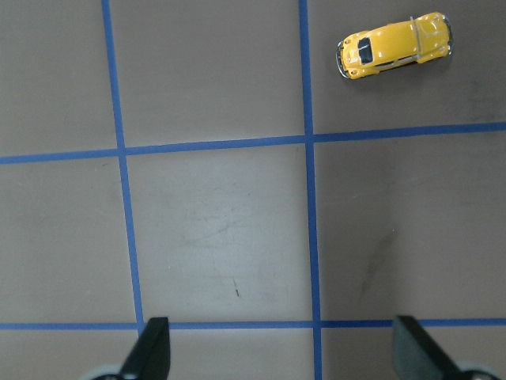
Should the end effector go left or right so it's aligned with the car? right
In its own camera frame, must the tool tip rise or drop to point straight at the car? up
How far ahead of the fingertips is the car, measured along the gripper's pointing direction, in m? 0.249
